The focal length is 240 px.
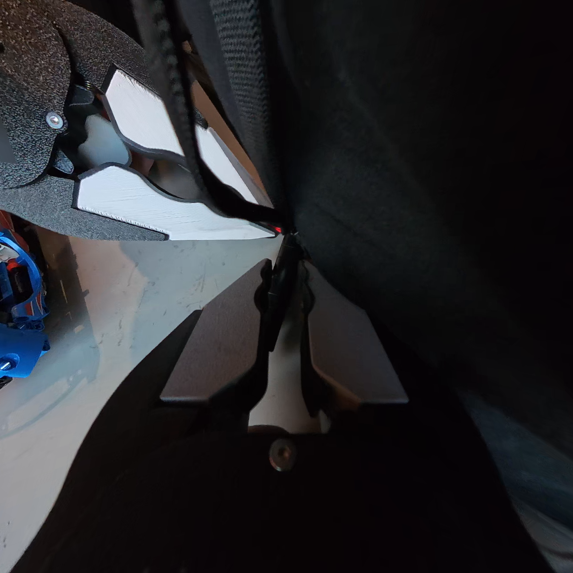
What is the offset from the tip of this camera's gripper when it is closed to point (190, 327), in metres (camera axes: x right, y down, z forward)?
(-0.034, 0.030, -0.066)

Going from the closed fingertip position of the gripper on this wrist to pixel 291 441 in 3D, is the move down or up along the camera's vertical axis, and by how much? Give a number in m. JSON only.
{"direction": "down", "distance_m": 0.049}

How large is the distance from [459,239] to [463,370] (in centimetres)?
8.0

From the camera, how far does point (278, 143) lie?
2.81 inches

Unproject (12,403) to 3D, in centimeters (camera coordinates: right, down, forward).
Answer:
(-20.8, 8.9, 18.2)

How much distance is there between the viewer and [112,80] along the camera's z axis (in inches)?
4.13

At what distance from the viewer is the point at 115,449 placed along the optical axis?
0.05 meters

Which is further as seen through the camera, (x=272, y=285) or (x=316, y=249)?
(x=272, y=285)

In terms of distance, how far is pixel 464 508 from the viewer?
0.04 metres

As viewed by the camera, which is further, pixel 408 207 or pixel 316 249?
pixel 316 249

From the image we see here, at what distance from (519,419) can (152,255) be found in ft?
0.71

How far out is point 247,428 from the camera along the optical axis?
0.14 meters

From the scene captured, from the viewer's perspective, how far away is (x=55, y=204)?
0.11 m

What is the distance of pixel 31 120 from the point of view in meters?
0.10

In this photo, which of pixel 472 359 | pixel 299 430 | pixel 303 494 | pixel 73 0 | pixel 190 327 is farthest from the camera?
pixel 73 0

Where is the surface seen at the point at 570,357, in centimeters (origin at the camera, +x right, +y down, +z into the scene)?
(7.4, 1.9, 6.3)

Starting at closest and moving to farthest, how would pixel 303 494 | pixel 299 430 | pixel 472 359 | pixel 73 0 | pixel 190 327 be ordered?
pixel 303 494, pixel 472 359, pixel 190 327, pixel 299 430, pixel 73 0

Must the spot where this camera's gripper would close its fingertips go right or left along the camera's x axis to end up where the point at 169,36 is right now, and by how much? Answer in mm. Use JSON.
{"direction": "left", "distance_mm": 25}

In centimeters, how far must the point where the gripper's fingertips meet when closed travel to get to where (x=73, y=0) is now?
24.0

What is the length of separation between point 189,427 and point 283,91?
3.20 inches

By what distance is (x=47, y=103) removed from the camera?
9.7cm

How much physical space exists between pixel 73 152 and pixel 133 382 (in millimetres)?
120

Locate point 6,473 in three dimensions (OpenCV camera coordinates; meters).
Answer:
(-0.197, 0.131, 0.169)

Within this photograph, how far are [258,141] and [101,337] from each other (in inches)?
7.28

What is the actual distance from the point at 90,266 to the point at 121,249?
31mm

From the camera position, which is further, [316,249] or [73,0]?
[73,0]

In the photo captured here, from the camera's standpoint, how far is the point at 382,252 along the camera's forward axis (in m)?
0.07
